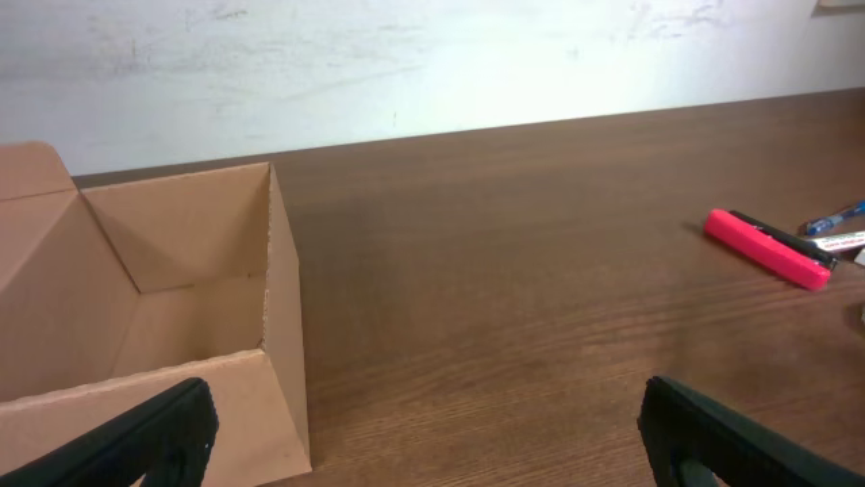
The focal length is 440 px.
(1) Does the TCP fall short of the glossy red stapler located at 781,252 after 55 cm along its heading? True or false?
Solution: False
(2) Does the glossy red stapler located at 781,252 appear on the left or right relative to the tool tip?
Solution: Right
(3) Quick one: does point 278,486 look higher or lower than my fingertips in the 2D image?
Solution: Lower
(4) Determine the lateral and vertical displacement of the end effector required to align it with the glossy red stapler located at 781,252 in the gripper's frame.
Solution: Right: 30.0 cm, then down: 9.8 cm
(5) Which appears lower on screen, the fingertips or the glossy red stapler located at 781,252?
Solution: The fingertips
